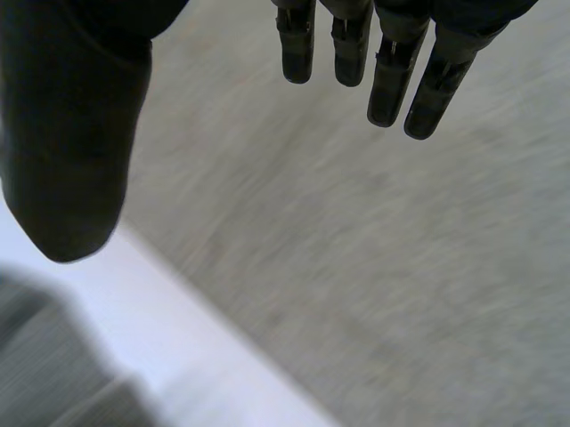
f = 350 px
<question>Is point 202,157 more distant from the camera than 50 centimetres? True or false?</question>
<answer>True</answer>
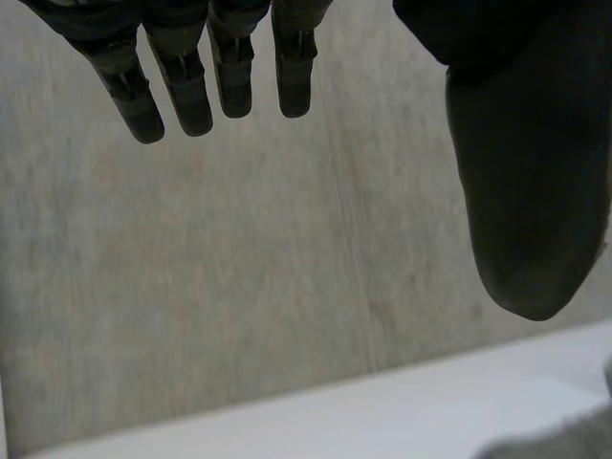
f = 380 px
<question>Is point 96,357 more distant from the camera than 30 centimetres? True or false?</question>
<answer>True</answer>
